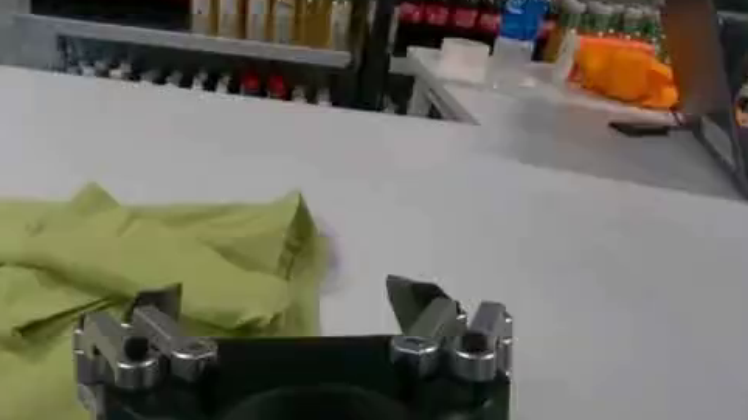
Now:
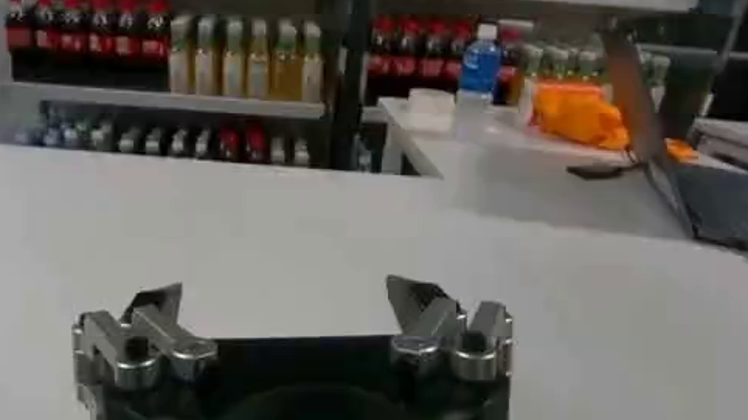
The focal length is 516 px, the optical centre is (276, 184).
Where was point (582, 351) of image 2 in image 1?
[631, 300]
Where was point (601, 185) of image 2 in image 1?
[646, 142]
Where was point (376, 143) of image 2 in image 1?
[401, 99]
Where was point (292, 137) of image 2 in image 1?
[315, 86]
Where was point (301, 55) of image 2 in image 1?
out of view
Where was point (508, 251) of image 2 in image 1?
[548, 199]
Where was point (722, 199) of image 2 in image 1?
out of view
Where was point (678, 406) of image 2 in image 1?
[739, 362]
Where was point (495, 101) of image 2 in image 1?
[533, 54]
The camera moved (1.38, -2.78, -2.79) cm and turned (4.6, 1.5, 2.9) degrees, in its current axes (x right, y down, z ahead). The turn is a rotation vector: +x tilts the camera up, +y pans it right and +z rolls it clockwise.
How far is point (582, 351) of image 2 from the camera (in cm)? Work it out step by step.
Same point in image 1: (631, 300)
Lens distortion: small
Corrected for the turn = (631, 300) rotated by (-4.6, -1.5, -2.9) degrees = (625, 324)
Disparity in x = 625 - 582 = 43 px
Pixels from centre = 625 - 276 = 349 px
Depth = (focal length * move right - pixels from centre * move ahead) / disparity = (516 * 1.38 - 349 * (-2.79)) / 43 = (712.08 - (-973.71)) / 43 = 1685.79 / 43 = 39.2 cm
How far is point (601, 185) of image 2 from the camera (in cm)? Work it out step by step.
Same point in image 1: (646, 142)
Lens distortion: small
Corrected for the turn = (646, 142) rotated by (-4.6, -1.5, -2.9) degrees = (623, 166)
Disparity in x = 623 - 601 = 22 px
Pixels from centre = 623 - 276 = 347 px
Depth = (focal length * move right - pixels from centre * move ahead) / disparity = (516 * 1.38 - 347 * (-2.79)) / 22 = (712.08 - (-968.13)) / 22 = 1680.21 / 22 = 76.4 cm
